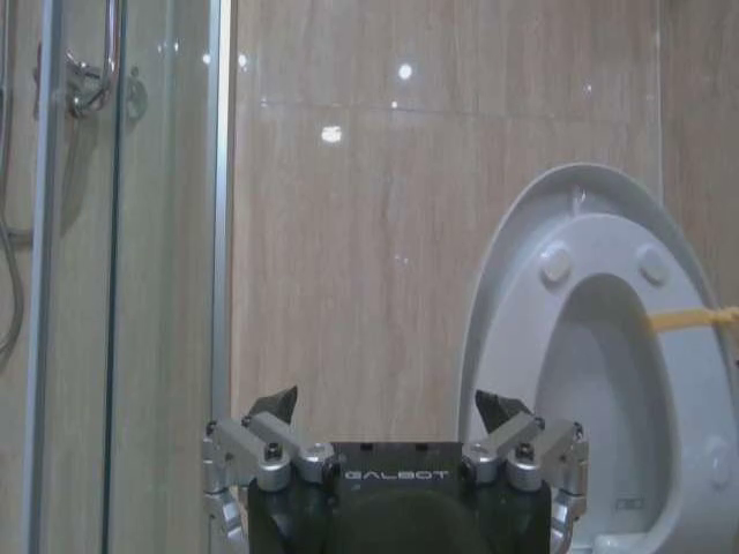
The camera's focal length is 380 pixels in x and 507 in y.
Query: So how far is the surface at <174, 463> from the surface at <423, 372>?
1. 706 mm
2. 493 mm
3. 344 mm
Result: 2
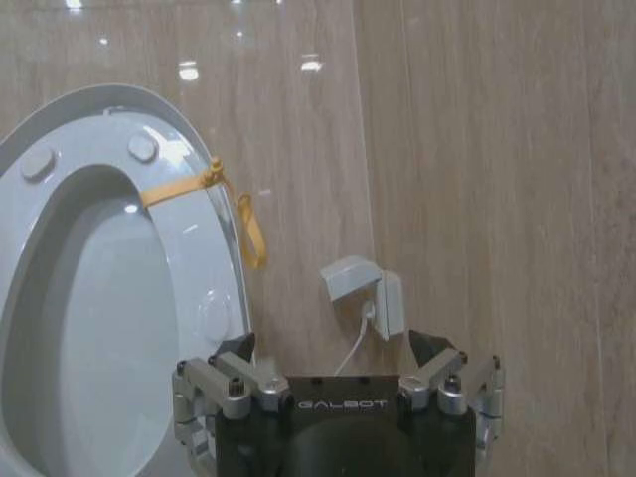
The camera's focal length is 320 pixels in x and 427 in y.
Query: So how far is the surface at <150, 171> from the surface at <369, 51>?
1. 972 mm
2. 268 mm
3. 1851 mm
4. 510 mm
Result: 4
